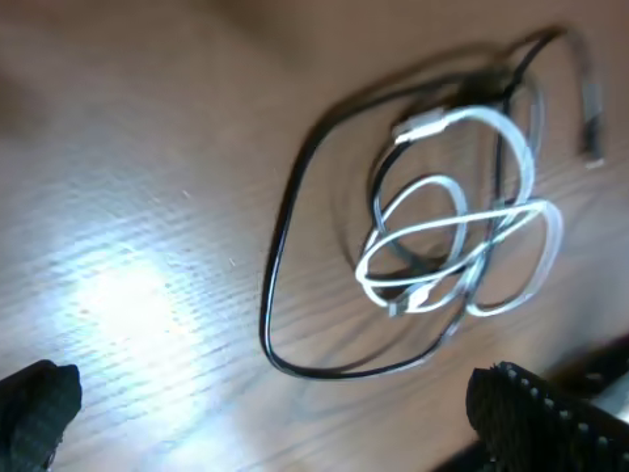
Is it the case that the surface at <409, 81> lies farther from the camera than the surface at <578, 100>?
No.
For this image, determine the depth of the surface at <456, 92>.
22 cm.
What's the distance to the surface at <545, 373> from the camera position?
41 cm.
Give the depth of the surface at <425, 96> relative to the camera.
21 cm.
